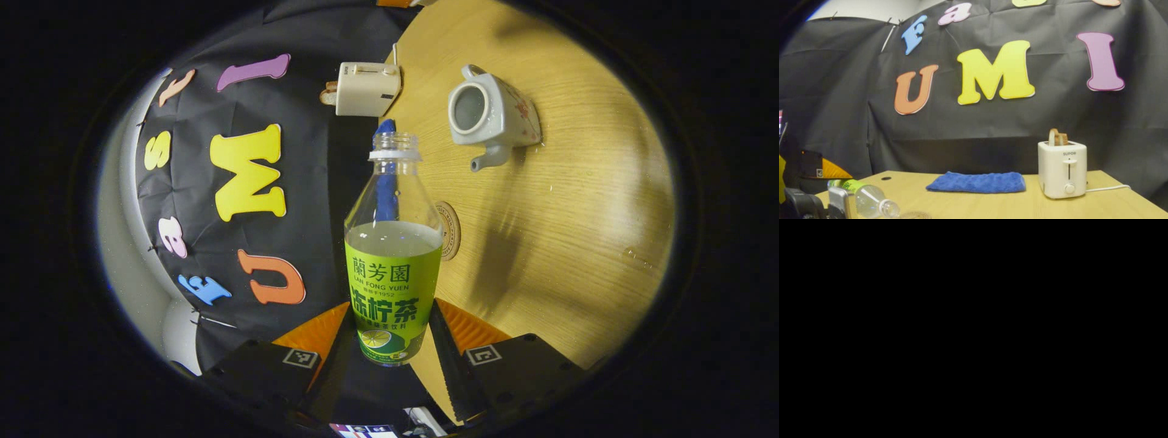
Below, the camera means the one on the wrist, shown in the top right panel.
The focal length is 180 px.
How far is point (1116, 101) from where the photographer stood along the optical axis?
48.8 centimetres

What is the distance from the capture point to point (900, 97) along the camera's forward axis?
39.14 inches

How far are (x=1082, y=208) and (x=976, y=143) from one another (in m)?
0.517

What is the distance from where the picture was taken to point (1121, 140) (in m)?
0.469

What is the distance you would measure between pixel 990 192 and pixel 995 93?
45.3 cm

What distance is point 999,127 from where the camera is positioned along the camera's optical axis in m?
0.704

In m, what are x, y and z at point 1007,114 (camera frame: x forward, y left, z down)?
(0.702, -0.138, 0.026)

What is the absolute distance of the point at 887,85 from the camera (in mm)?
1076

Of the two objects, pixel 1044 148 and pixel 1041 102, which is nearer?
pixel 1044 148

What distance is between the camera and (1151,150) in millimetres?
374

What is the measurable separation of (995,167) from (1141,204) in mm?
578

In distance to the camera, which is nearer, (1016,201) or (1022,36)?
(1016,201)

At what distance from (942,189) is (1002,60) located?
647 mm

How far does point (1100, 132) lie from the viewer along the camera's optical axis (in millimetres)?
520

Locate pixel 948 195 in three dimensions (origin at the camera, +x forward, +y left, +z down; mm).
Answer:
(499, 96, 303)

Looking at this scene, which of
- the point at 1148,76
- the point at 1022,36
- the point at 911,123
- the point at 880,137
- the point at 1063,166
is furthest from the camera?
the point at 880,137

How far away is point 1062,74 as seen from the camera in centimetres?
61.3

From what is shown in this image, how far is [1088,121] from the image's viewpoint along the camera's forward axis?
54.5 centimetres

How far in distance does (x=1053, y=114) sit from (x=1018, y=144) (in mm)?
193

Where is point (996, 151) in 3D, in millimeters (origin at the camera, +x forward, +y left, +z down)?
(694, -95, 198)

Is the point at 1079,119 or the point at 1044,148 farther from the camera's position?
the point at 1079,119

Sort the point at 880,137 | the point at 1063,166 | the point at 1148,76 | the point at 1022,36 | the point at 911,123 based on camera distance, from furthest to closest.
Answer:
the point at 880,137, the point at 911,123, the point at 1022,36, the point at 1148,76, the point at 1063,166

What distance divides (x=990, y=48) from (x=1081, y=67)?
430 millimetres
